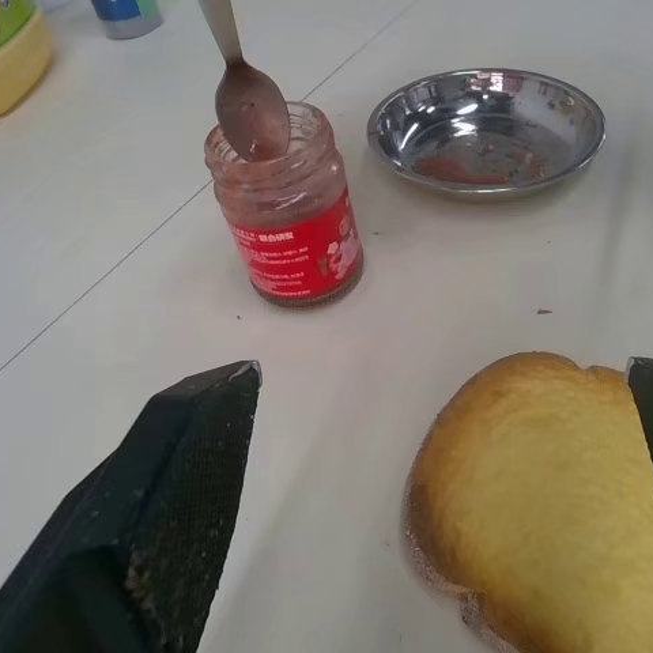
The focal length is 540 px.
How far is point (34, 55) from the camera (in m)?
0.446
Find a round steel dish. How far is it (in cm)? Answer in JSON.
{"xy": [489, 129], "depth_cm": 34.9}
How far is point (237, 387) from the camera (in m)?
0.089
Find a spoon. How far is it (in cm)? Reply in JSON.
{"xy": [244, 95], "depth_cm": 19.6}
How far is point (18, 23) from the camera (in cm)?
42.7
